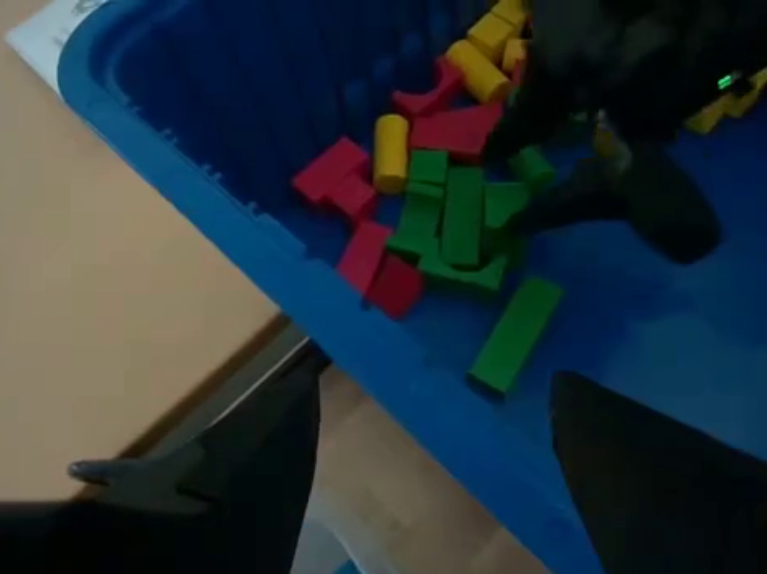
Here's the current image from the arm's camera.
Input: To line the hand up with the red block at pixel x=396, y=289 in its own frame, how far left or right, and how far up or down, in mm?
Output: left: 7 / down: 75
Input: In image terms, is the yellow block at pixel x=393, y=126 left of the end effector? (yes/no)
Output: Yes.
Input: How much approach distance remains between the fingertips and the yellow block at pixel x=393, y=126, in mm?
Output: 373
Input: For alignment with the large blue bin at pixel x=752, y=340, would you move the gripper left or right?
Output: right
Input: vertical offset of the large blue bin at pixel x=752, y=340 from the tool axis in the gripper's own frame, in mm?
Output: down: 96
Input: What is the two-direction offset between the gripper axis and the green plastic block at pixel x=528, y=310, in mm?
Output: right: 86 / down: 81
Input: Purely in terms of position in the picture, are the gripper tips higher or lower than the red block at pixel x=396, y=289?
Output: Lower.
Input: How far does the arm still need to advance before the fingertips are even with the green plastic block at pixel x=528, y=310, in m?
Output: 0.258
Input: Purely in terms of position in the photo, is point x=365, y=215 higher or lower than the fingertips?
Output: Higher.
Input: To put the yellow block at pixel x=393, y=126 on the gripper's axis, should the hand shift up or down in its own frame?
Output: up
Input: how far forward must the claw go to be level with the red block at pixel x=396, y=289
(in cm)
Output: 28.8
